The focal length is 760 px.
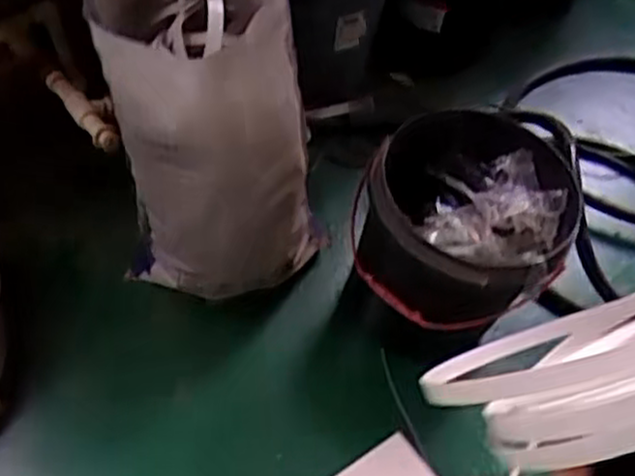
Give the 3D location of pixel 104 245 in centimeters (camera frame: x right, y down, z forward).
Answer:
(-47.4, 1.7, 165.9)

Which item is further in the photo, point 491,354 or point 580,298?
point 580,298

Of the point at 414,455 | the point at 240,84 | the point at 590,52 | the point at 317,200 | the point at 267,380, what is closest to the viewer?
the point at 240,84

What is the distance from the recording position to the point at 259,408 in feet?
5.028

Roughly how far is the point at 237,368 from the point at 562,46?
1.487 meters

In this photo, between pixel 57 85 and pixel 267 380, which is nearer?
pixel 57 85

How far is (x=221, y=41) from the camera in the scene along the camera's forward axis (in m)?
1.235

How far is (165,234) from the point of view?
1.407m

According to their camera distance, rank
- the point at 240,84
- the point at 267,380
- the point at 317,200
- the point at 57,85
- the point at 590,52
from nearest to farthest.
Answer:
the point at 240,84, the point at 57,85, the point at 267,380, the point at 317,200, the point at 590,52

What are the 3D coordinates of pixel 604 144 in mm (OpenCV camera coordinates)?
(746, -247, 2111)

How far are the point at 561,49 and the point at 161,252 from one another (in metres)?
1.513

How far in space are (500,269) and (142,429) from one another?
2.400 ft

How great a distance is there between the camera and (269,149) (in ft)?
4.172

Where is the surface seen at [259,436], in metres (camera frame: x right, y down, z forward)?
(-0.114, 0.386, 1.495)

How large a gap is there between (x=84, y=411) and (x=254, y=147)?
627mm

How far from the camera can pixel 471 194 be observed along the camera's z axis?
140.4cm

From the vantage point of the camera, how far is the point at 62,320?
1.477 metres

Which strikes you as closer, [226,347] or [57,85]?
[57,85]

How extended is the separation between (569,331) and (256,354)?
680 mm

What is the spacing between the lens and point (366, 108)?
6.527 ft

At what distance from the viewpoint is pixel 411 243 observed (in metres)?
1.281

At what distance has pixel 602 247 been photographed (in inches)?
72.67

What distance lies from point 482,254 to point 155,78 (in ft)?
2.102
